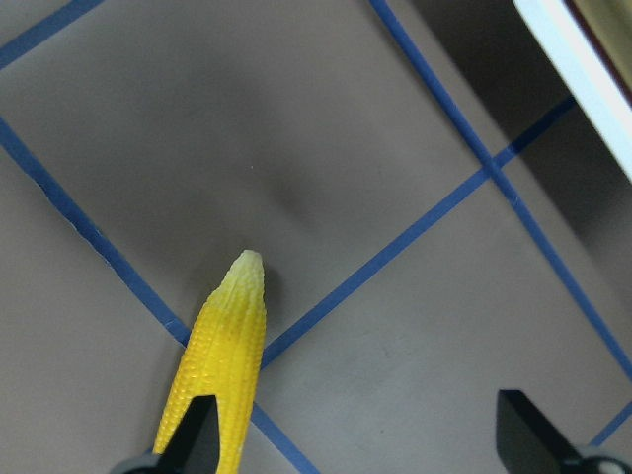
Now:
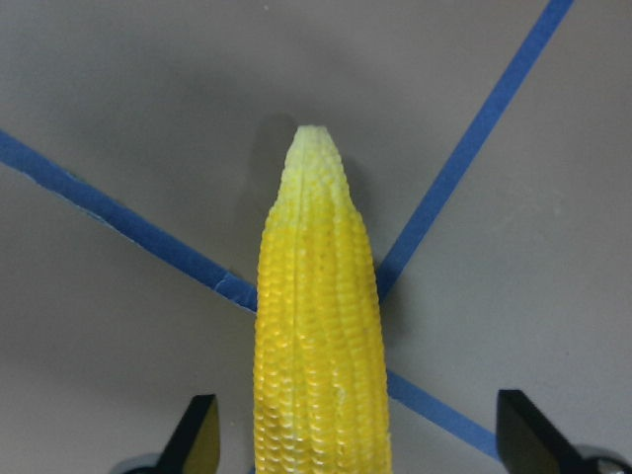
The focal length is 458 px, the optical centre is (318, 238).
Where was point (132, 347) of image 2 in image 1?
[101, 347]
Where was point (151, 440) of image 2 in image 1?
[92, 410]
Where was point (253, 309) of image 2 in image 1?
[183, 345]
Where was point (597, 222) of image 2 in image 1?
[424, 352]
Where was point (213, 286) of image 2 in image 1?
[164, 324]
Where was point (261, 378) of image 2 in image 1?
[174, 391]
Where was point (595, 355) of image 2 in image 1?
[400, 438]
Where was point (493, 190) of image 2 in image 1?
[361, 312]
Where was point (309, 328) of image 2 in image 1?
[211, 371]
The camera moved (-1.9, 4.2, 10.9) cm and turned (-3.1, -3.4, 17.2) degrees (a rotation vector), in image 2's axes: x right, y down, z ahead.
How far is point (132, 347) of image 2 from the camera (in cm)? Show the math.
In image 1: (101, 347)
Lens distortion: small
Without the rotation = (101, 347) rotated by (3.1, 3.4, -17.2) degrees = (172, 372)
Disparity in x = 172 - 132 = 40 px
Pixels from centre = 172 - 318 = -146 px
Depth = (focal length × move right - pixels from centre × move ahead) / disparity = (458 × (-1.9) - (-146) × 10.9) / 40 = (-870.2 - (-1591.4)) / 40 = 721.2 / 40 = 18.0 cm
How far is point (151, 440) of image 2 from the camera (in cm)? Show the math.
In image 1: (92, 410)
Lens distortion: small
Without the rotation = (92, 410) rotated by (3.1, 3.4, -17.2) degrees = (183, 431)
Disparity in x = 183 - 151 = 32 px
Pixels from centre = 183 - 318 = -135 px
Depth = (focal length × move right - pixels from centre × move ahead) / disparity = (458 × (-1.9) - (-135) × 10.9) / 32 = (-870.2 - (-1471.5)) / 32 = 601.3 / 32 = 18.8 cm
